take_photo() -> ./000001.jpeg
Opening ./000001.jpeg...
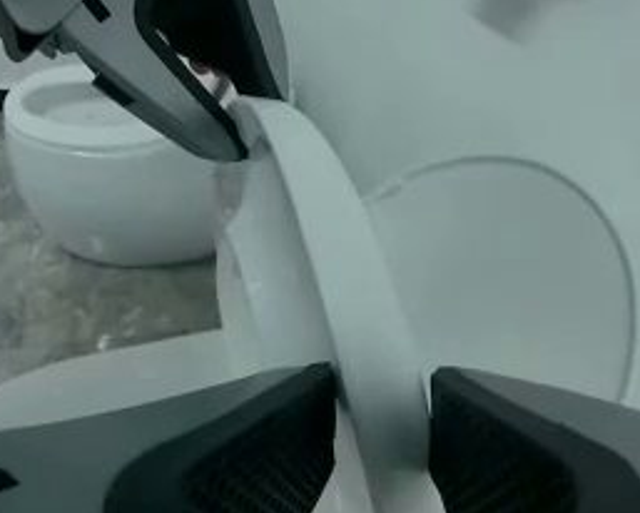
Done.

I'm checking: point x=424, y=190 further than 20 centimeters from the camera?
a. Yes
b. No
a. Yes
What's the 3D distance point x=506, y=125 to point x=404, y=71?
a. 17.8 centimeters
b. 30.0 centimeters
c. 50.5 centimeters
b. 30.0 centimeters
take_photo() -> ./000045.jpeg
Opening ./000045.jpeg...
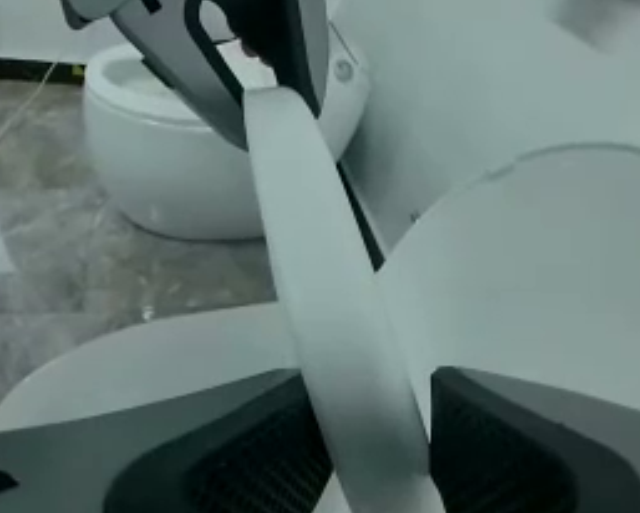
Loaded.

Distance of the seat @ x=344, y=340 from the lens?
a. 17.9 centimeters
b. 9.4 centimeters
b. 9.4 centimeters
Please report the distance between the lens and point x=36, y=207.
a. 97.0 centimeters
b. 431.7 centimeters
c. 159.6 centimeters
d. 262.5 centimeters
a. 97.0 centimeters
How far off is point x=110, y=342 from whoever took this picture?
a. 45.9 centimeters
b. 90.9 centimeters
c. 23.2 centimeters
a. 45.9 centimeters
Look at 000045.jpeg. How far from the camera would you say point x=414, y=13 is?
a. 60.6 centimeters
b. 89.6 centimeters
b. 89.6 centimeters
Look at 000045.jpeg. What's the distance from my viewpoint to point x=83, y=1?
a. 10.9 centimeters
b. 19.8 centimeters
a. 10.9 centimeters
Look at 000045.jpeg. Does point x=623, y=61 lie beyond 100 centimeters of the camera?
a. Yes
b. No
b. No
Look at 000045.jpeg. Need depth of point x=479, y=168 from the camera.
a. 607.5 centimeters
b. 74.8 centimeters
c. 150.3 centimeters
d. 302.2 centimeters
b. 74.8 centimeters
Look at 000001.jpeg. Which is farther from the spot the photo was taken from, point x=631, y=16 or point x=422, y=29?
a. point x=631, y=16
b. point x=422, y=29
b. point x=422, y=29
